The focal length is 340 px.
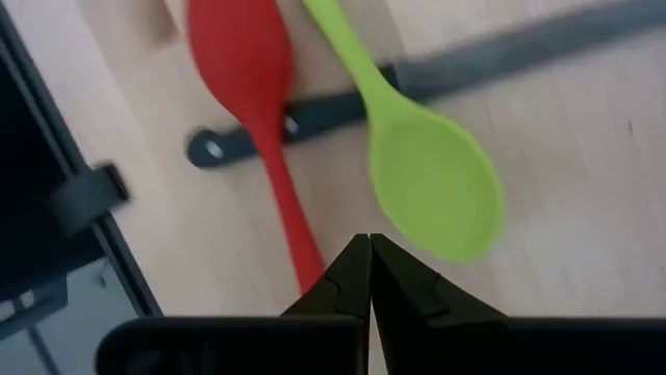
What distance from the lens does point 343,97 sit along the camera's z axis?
0.14m

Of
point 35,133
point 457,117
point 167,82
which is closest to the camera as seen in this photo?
point 457,117

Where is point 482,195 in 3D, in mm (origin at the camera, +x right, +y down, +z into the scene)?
(51, 3, 116)

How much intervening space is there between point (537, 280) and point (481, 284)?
0.076 ft

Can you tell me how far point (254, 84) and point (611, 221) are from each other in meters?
0.15

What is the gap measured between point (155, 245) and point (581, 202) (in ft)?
0.71

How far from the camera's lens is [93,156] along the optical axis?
0.19 meters

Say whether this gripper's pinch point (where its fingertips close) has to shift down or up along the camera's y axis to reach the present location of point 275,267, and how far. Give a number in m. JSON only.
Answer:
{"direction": "down", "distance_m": 0.024}

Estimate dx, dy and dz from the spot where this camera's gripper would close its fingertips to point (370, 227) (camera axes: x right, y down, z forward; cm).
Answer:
(0.6, 0.1, 4.8)

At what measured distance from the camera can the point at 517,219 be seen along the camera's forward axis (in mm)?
140

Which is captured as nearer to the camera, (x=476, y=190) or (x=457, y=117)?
(x=476, y=190)

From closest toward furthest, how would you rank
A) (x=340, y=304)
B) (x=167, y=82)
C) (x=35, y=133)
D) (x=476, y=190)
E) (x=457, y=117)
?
(x=340, y=304) → (x=476, y=190) → (x=457, y=117) → (x=167, y=82) → (x=35, y=133)

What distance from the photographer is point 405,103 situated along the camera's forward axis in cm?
12.2

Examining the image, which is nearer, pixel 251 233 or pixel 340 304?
pixel 340 304

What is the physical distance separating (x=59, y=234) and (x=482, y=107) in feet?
0.85

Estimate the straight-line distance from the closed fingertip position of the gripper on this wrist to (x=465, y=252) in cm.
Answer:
4.1

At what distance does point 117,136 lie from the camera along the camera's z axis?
0.605 ft

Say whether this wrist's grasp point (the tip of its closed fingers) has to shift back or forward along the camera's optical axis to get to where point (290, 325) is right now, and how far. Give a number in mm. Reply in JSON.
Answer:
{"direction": "back", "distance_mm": 76}

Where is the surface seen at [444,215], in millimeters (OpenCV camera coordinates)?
(41, 10, 124)

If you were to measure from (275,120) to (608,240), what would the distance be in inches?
5.69

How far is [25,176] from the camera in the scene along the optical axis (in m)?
0.21

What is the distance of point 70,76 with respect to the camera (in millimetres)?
183

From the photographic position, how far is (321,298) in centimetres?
6.3

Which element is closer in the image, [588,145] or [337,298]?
[337,298]

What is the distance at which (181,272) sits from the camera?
0.19m

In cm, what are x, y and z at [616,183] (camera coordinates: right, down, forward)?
(10.9, -0.1, 12.8)

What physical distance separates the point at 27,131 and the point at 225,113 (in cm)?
14.3
